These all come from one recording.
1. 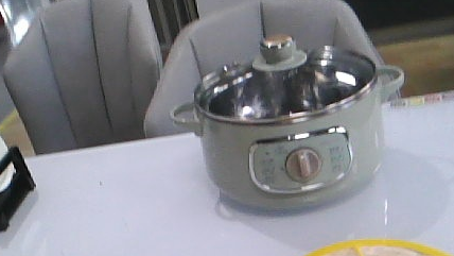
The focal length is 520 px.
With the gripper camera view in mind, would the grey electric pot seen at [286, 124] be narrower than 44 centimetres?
Yep.

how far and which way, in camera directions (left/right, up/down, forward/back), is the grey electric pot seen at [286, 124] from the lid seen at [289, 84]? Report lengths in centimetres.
0.9 centimetres to the left, 5.6 centimetres down, 6.6 centimetres back.

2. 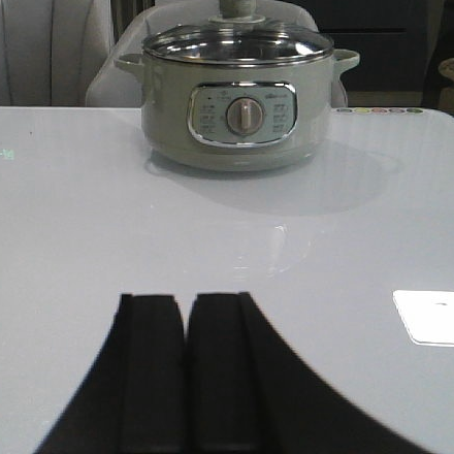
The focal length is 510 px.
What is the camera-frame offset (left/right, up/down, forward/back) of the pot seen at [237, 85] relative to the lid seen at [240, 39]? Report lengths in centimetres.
0.8 centimetres to the left, 6.6 centimetres down, 5.3 centimetres back.

